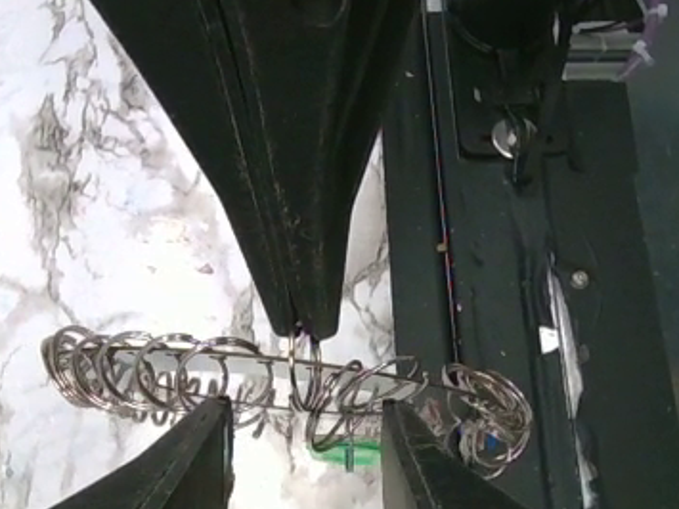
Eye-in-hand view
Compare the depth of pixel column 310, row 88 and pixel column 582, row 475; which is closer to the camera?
Pixel column 310, row 88 is in front.
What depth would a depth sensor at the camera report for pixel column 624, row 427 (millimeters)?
I'd say 421 millimetres.
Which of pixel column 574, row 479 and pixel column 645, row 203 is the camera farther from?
Pixel column 645, row 203 sits farther back.
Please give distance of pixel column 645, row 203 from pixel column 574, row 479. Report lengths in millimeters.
About 180 millimetres.
